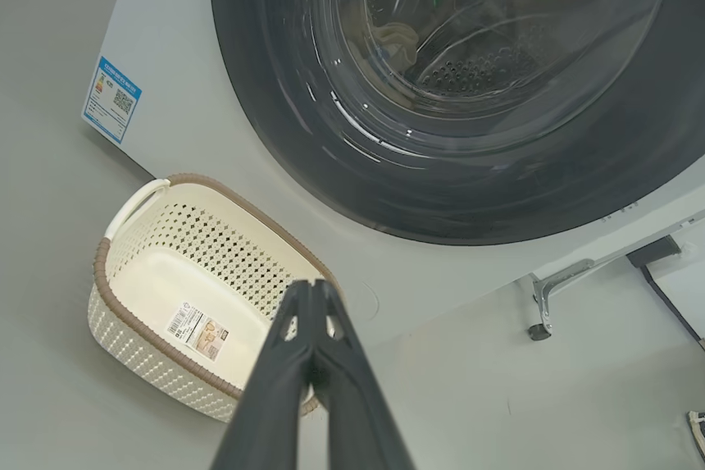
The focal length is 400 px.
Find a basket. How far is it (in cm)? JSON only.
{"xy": [199, 262], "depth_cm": 59.3}
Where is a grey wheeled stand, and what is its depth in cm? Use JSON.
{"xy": [545, 285], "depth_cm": 128.3}
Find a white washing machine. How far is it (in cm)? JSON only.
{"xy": [484, 108], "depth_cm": 43.8}
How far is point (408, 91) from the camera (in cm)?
45.9
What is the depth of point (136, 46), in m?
0.494
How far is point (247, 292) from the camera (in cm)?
60.8
